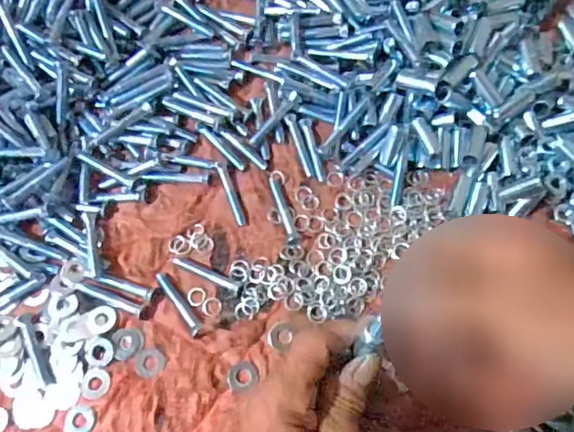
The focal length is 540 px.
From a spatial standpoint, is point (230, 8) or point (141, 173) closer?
point (141, 173)

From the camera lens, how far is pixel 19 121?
440 mm

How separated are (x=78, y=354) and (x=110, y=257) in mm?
75

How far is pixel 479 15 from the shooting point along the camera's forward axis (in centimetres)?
43.7

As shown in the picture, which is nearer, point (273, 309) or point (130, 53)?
point (273, 309)

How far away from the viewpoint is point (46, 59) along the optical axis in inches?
17.40

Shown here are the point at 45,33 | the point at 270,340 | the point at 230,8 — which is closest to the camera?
the point at 270,340

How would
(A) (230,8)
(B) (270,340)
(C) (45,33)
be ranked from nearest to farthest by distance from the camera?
(B) (270,340)
(C) (45,33)
(A) (230,8)

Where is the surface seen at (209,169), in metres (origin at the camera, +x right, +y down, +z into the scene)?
(-0.063, -0.038, 0.442)

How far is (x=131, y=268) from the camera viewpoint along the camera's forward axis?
0.420 meters

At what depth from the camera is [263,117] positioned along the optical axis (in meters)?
0.455

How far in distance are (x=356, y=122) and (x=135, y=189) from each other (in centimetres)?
18.6

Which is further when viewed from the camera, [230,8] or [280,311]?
[230,8]

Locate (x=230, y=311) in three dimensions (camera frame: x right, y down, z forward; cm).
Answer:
(-4.2, 7.2, 40.6)

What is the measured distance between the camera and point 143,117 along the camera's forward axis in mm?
448

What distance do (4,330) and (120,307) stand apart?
9.0 centimetres

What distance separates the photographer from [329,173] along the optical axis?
1.447 ft

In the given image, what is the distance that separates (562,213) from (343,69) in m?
0.212

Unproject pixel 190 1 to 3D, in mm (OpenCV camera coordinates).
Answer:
(-87, -193, 483)

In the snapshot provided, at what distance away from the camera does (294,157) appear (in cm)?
44.6

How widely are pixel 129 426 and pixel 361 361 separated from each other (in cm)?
18.2

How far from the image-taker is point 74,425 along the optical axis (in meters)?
0.387
